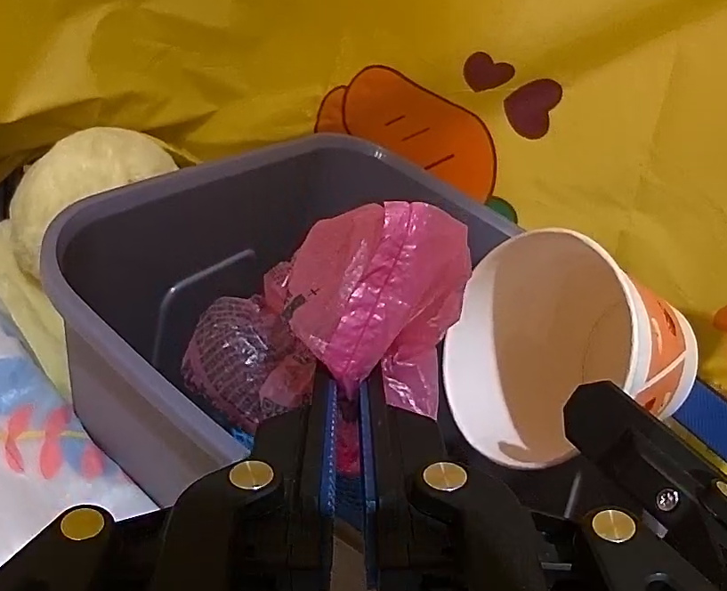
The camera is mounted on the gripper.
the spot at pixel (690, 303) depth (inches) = 14.6
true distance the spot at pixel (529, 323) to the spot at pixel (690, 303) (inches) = 11.1
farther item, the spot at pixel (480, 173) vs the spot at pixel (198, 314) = spot at pixel (480, 173)
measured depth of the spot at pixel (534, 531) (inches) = 2.7
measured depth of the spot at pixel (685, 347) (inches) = 6.4
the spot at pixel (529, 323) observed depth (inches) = 6.8
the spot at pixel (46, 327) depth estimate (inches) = 11.2
